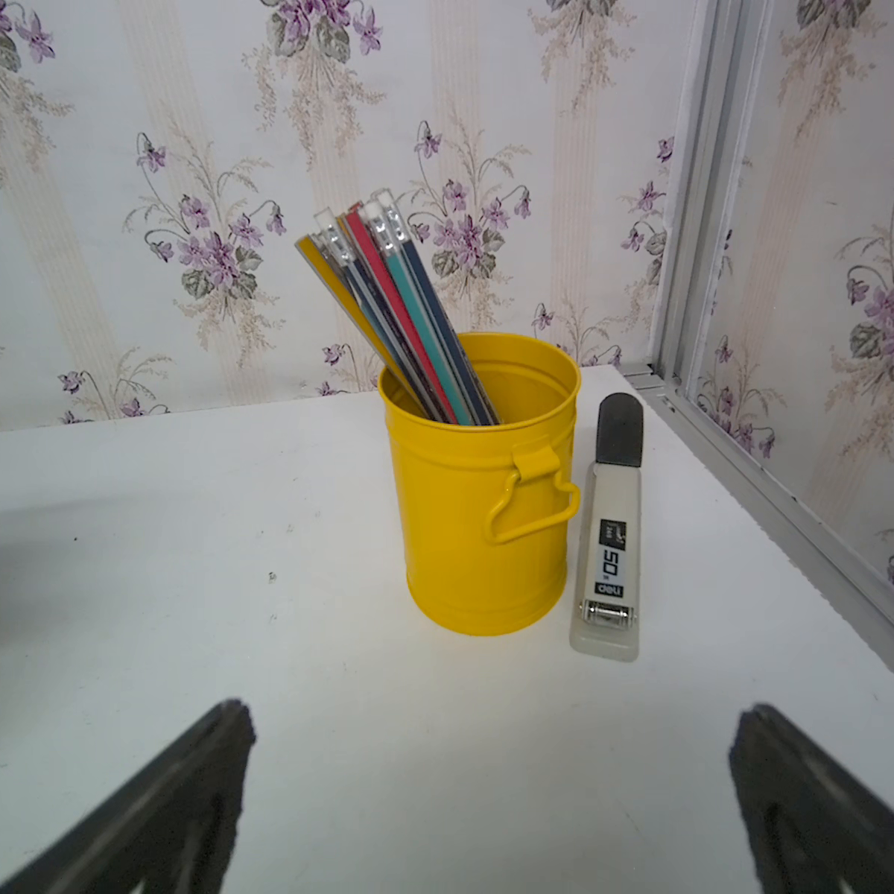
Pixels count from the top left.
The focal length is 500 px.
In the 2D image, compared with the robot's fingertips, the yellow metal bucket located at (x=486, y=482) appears higher.
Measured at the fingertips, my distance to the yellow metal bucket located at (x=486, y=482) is 12.1 cm.
